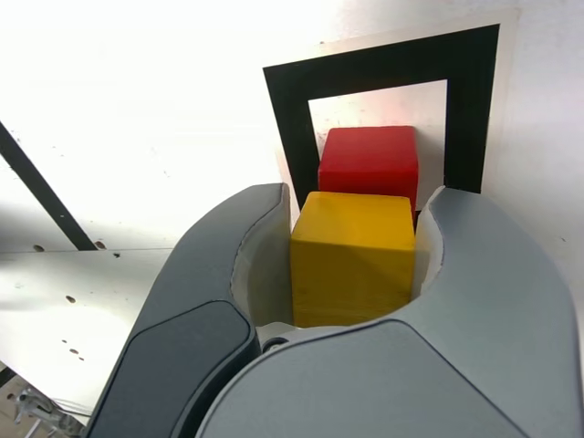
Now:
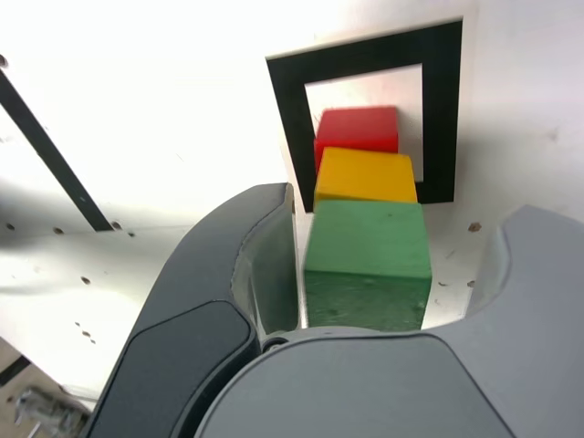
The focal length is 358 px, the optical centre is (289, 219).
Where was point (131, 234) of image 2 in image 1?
[117, 255]
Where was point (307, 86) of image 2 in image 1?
[311, 102]
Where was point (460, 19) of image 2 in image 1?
[496, 24]
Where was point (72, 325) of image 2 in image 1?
[59, 342]
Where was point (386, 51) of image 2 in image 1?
[405, 61]
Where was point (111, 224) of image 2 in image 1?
[95, 243]
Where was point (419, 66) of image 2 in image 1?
[444, 81]
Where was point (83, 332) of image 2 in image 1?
[71, 349]
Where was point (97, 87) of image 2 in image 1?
[71, 96]
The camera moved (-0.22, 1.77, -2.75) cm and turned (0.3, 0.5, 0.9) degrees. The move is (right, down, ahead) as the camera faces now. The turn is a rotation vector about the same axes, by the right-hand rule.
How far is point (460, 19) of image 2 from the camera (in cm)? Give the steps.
Match in image 1: (496, 24)
Lens distortion: small
With the camera's turn undone = (496, 24) rotated by (-0.3, -0.5, -0.9) degrees = (488, 24)
Disparity in x = 488 - 460 = 28 px
Pixels from centre = 488 - 289 = 199 px
Depth = (focal length * move right - pixels from centre * move ahead) / disparity = (358 * (-0.22) - 199 * (-2.75)) / 28 = (-78.76 - (-547.25)) / 28 = 468.49 / 28 = 16.7 cm
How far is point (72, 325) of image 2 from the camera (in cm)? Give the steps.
Match in image 1: (59, 342)
Lens distortion: small
With the camera's turn undone = (59, 342) rotated by (-0.3, -0.5, -0.9) degrees = (56, 348)
Disparity in y = 348 - 325 = 23 px
Pixels from centre = 348 - 219 = 129 px
Depth = (focal length * move down - pixels from centre * move ahead) / disparity = (358 * 1.77 - 129 * (-2.75)) / 23 = (633.66 - (-354.75)) / 23 = 988.41 / 23 = 43.0 cm
